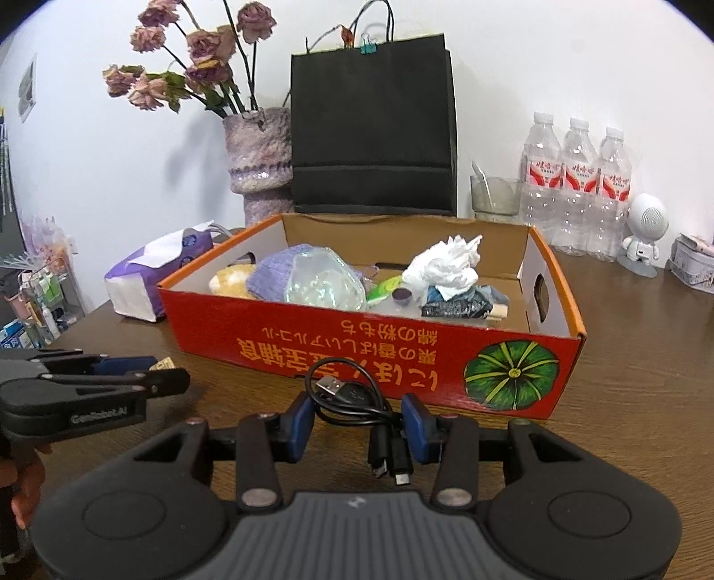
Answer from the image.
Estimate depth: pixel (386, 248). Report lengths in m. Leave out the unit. 0.413
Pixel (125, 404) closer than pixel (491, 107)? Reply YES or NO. YES.
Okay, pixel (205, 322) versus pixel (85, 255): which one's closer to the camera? pixel (205, 322)
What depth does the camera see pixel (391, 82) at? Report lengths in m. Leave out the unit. 0.381
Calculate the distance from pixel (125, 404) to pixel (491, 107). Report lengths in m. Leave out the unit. 0.600
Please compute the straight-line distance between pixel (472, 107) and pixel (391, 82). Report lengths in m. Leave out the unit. 0.156
